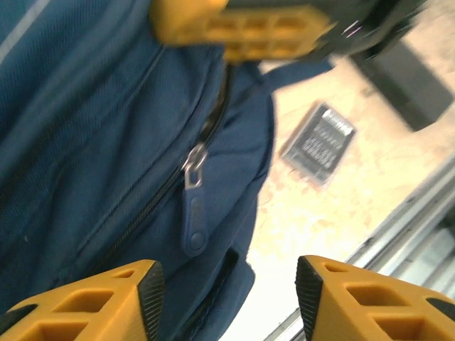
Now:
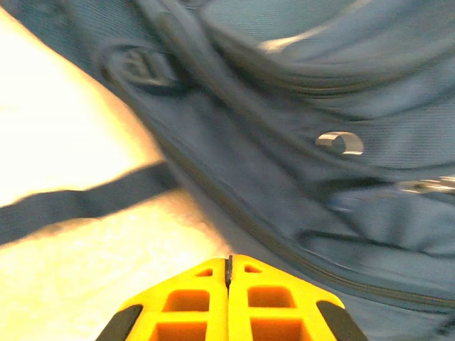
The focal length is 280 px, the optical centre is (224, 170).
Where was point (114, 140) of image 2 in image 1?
out of view
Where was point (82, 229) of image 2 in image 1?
out of view
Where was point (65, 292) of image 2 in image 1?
out of view
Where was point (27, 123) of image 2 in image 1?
out of view
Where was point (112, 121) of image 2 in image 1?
out of view
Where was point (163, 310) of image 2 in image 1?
on the gripper
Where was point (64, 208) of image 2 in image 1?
out of view
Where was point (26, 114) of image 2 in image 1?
out of view
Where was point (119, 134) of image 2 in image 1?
out of view
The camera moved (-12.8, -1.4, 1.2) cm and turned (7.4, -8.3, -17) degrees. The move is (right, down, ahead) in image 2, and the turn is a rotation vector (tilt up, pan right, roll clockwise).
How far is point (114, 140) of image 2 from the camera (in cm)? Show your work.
Match in image 1: out of view, so can't triangulate
Depth: about 21.3 cm
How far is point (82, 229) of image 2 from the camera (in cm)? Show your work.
Match in image 1: out of view, so can't triangulate
Depth: about 18.6 cm
